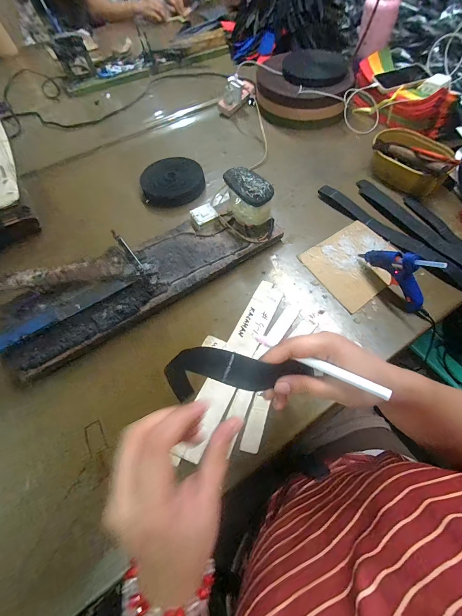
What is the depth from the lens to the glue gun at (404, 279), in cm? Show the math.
Edges: (365, 262), (446, 262)
True span across the view ~ 13.9 cm
Span in the image = 446 - 365 = 81 px
Focal length ~ 270 px
Distance = focal length * true span / span in the image = 270 * 13.9 / 81 = 46.3 cm
